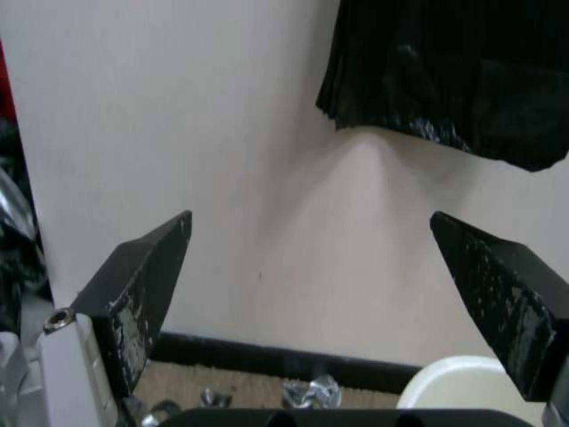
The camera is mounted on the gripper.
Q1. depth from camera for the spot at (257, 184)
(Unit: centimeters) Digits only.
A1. 43.3

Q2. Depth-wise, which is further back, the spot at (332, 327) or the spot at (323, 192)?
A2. spot at (332, 327)

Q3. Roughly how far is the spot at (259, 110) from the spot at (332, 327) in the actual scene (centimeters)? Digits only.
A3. 30.9

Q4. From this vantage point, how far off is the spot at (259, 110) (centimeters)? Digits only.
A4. 39.8

